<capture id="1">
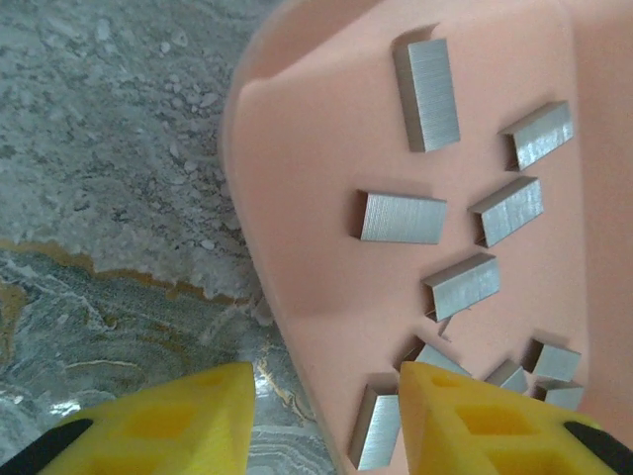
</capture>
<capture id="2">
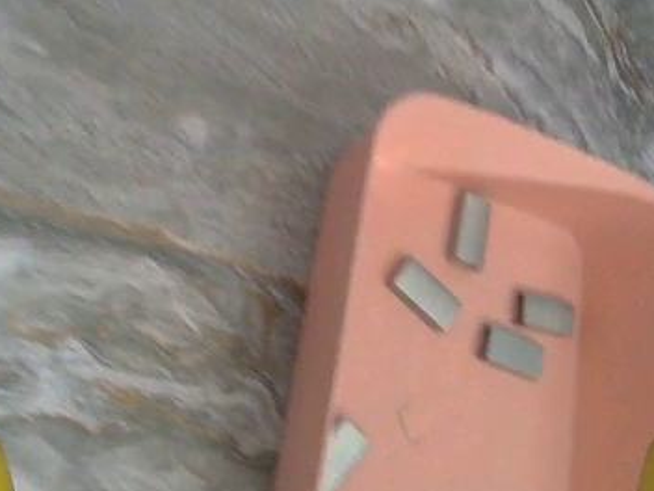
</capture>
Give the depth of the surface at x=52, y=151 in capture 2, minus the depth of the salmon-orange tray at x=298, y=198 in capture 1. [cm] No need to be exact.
12 cm
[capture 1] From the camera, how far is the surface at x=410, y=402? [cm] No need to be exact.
8 cm
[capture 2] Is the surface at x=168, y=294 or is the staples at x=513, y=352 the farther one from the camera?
the staples at x=513, y=352
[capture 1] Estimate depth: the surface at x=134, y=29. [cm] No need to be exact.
7 cm
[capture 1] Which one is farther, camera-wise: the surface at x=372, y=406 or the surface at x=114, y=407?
the surface at x=372, y=406
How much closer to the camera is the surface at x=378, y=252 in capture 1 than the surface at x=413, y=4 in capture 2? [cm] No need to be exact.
17 cm
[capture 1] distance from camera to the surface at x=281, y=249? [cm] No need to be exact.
10 cm
